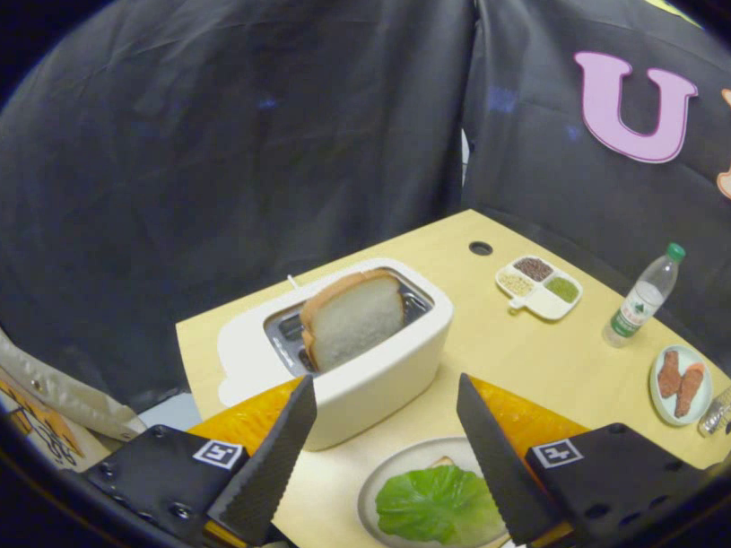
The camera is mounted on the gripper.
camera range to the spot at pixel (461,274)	0.55 m
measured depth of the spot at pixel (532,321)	0.44 m
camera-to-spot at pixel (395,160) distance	0.73 m
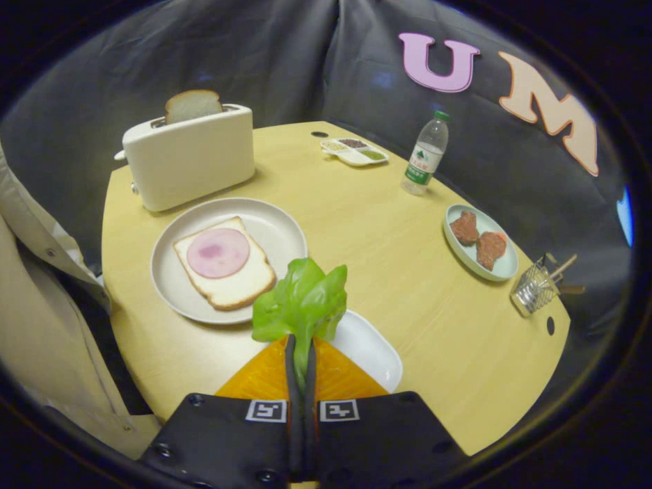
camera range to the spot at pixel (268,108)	0.76 m
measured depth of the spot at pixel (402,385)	0.22 m
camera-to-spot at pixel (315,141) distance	0.61 m
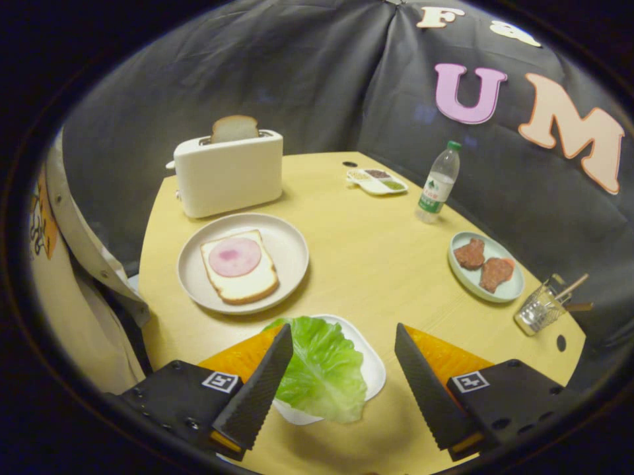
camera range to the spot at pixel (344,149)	0.96 m
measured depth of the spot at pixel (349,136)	0.91 m
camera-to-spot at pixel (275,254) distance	0.35 m
